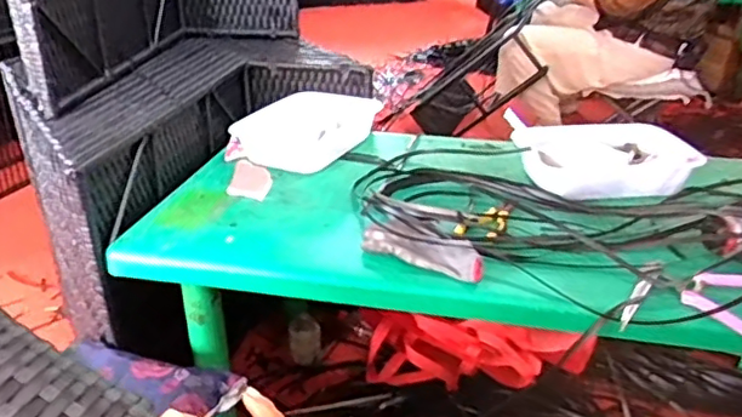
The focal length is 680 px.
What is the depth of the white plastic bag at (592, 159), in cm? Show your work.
Edge pixels: (510, 139), (707, 159)
Actual span ~ 34.5 cm
Apparent span = sqrt((707 - 510)**2 + (159 - 139)**2) = 198 px
Depth = focal length * actual span / apparent span = 680 * 34.5 / 198 = 118.5 cm
